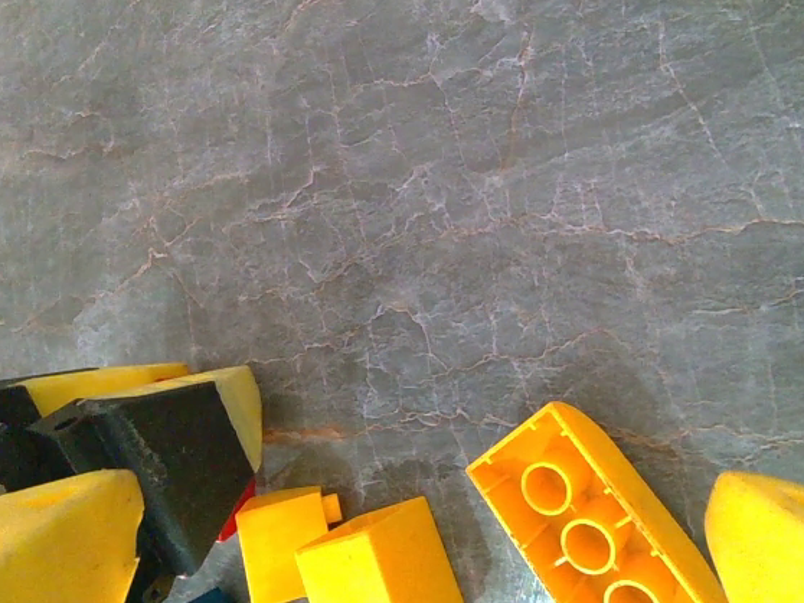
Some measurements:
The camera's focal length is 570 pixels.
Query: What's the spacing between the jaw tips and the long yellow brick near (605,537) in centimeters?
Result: 6.2 cm
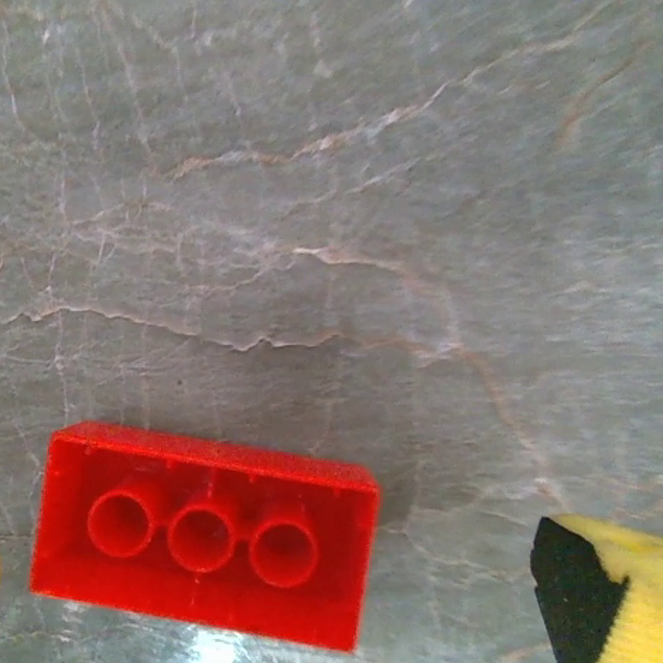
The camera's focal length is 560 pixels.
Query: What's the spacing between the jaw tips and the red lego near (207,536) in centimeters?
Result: 2.0 cm
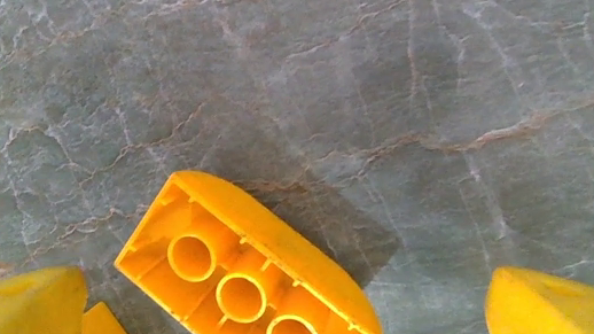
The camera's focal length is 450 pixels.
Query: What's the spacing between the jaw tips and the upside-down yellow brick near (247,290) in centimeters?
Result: 2.5 cm
